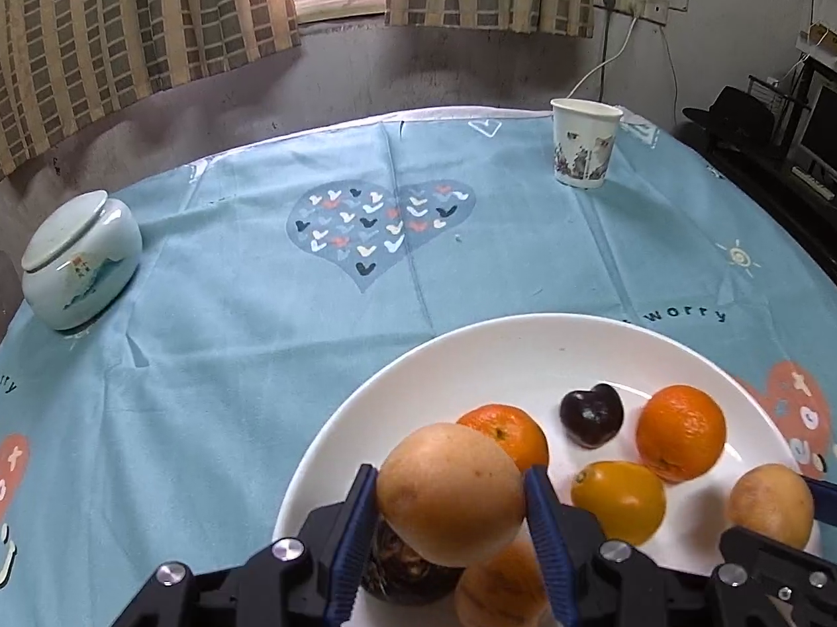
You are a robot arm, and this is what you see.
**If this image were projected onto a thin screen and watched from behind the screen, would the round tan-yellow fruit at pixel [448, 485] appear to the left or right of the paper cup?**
right

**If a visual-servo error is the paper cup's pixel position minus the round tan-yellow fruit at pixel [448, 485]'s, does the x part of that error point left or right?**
right

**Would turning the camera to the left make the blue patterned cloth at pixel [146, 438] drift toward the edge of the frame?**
no

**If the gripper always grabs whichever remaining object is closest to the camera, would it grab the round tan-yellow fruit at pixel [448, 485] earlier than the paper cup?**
yes

